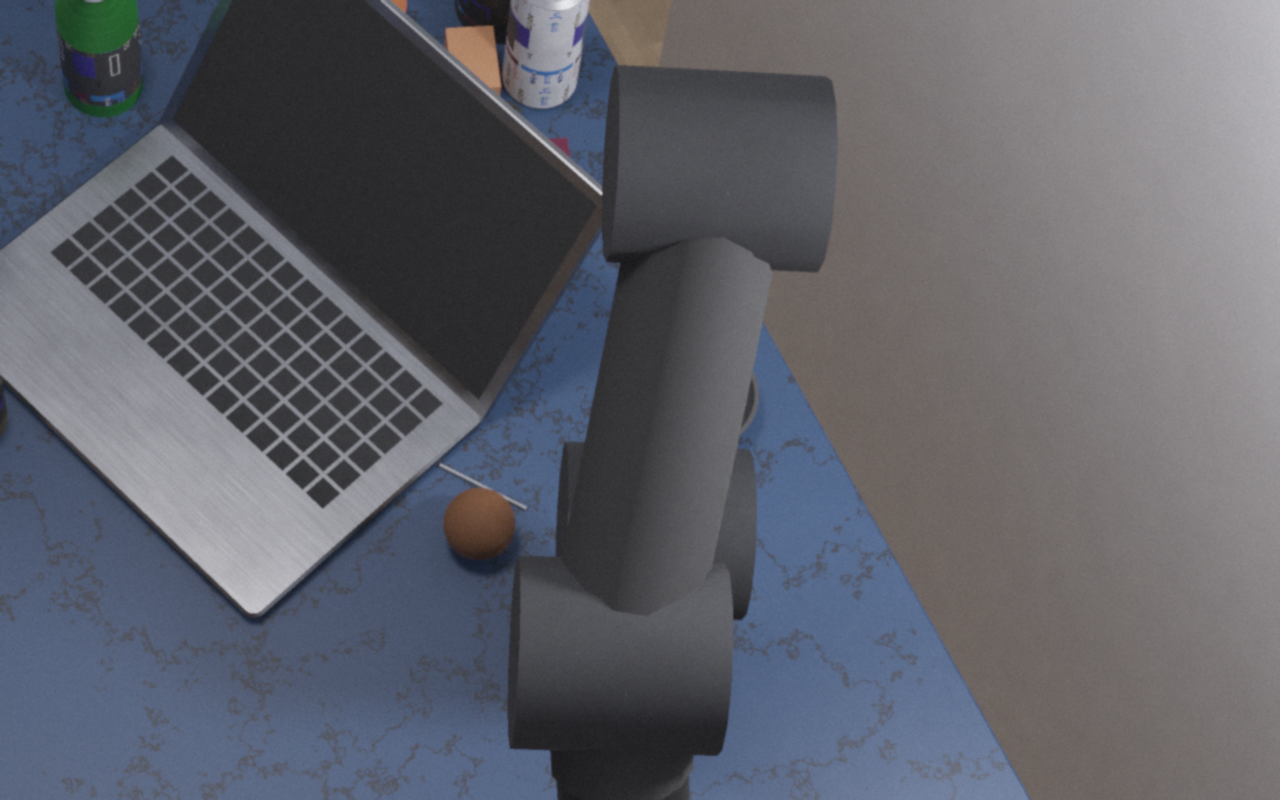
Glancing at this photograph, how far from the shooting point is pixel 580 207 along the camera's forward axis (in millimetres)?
2004

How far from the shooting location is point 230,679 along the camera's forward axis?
6.588 feet

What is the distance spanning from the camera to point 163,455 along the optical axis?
2.059m

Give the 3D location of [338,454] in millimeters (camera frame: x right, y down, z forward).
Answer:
(-199, 36, 2071)

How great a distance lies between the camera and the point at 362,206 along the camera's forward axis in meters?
2.096

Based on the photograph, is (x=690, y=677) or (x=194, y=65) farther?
(x=194, y=65)

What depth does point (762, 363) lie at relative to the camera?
214.8 centimetres

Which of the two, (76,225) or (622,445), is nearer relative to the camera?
(622,445)

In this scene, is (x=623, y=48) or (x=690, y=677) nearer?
(x=690, y=677)

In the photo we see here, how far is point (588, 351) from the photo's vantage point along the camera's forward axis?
2.138 meters

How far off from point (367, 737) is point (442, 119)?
402 millimetres

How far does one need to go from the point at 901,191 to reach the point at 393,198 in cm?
63.9

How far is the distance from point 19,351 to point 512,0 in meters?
0.406

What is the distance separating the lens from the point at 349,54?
6.779ft

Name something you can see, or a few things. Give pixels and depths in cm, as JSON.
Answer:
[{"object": "ball", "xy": [479, 523], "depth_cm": 202.4}]

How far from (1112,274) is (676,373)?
2.514 feet

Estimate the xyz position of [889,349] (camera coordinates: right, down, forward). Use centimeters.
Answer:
(21.9, -4.4, 275.1)

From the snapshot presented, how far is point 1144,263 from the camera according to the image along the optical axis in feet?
7.328
